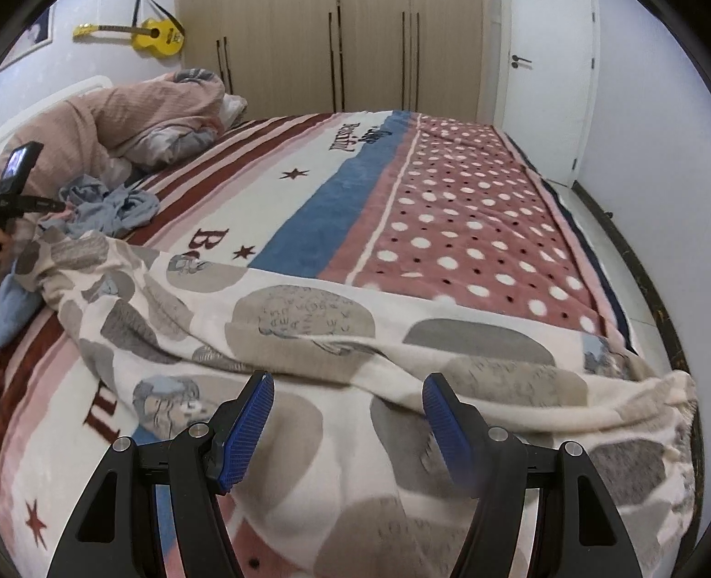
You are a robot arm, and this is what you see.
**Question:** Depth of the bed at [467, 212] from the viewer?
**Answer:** 33.4 cm

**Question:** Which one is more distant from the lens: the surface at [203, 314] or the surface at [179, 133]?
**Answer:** the surface at [179, 133]

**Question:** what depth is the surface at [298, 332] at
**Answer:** 19.5 cm

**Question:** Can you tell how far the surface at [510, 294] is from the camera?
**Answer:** 22.3 cm

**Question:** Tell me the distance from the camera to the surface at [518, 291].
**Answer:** 22.6 cm

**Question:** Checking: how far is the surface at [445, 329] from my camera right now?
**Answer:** 19.0 cm

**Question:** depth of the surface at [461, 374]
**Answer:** 14.7 cm

